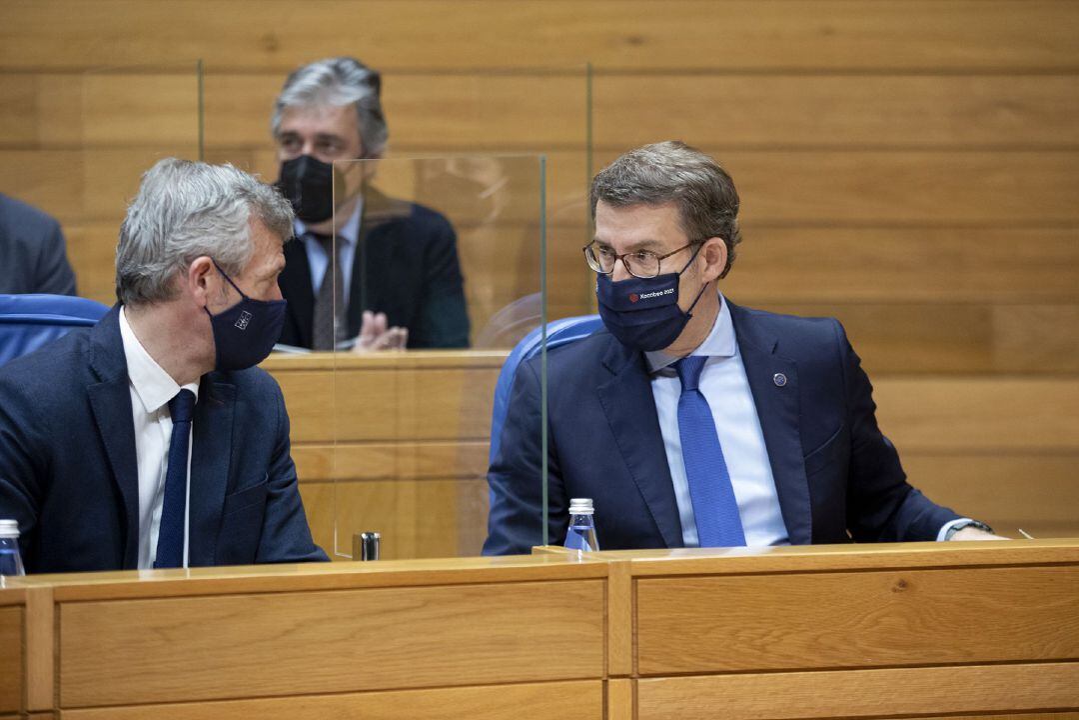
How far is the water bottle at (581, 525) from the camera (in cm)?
622.2
